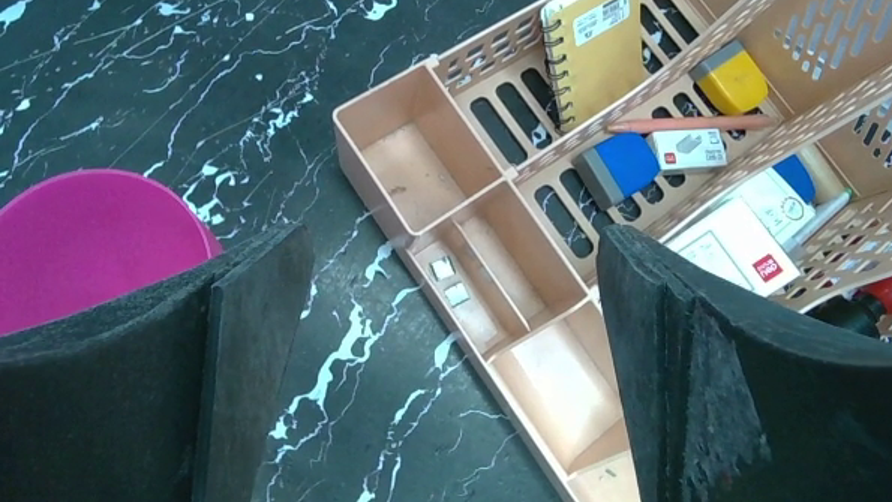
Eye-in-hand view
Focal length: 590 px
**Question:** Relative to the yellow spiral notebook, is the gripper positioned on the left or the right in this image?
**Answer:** left

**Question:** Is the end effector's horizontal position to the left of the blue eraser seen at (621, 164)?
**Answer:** yep

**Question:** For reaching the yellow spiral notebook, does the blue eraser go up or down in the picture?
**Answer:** up

